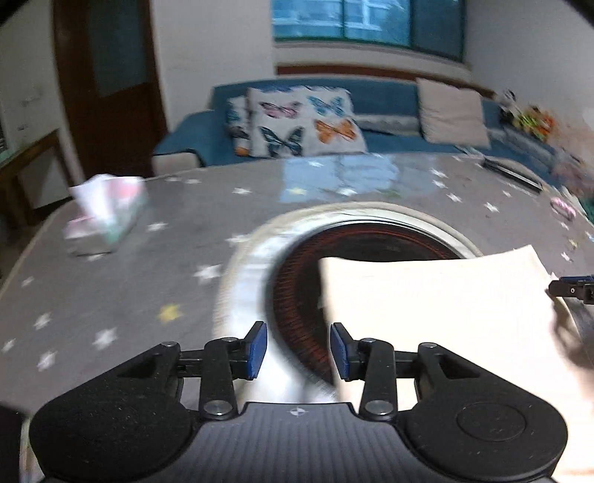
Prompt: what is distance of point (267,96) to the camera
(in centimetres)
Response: 130.1 cm.

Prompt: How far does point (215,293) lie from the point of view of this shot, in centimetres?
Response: 25.4 cm.

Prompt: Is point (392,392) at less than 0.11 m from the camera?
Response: Yep.

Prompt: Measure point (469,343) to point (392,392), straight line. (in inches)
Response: 7.3 in.

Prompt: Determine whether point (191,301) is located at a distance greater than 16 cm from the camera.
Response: Yep.

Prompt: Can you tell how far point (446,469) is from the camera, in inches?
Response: 1.4 in.

